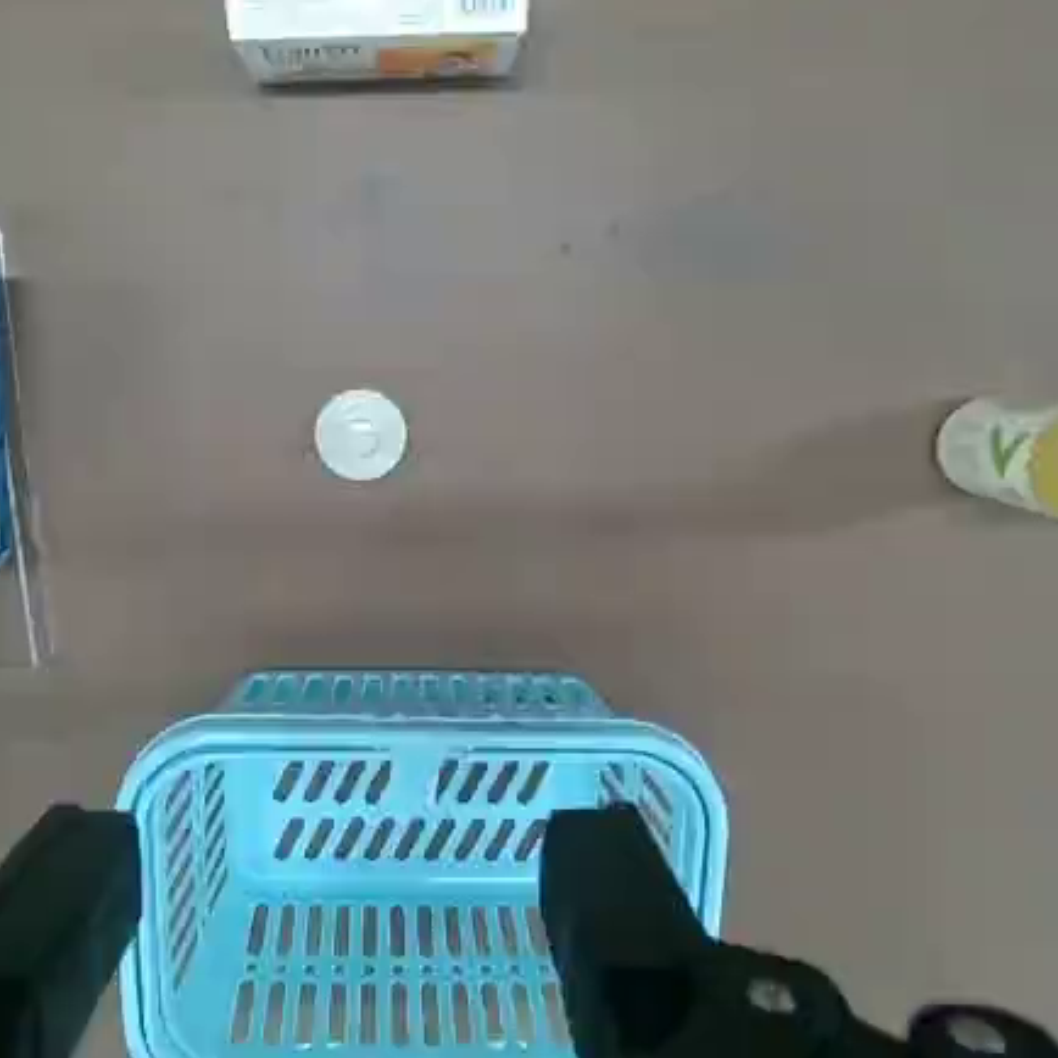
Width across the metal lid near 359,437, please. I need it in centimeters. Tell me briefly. The metal lid near 359,437 is approximately 6.1 centimeters in width.
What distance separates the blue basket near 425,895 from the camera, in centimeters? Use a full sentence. The blue basket near 425,895 is at a depth of 68.1 centimeters.
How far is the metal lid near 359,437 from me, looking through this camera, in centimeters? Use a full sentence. Relative to the camera, the metal lid near 359,437 sits at a depth of 61.8 centimeters.
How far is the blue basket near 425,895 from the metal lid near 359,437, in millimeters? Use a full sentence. The real-world distance between the blue basket near 425,895 and the metal lid near 359,437 is approximately 335 millimeters.
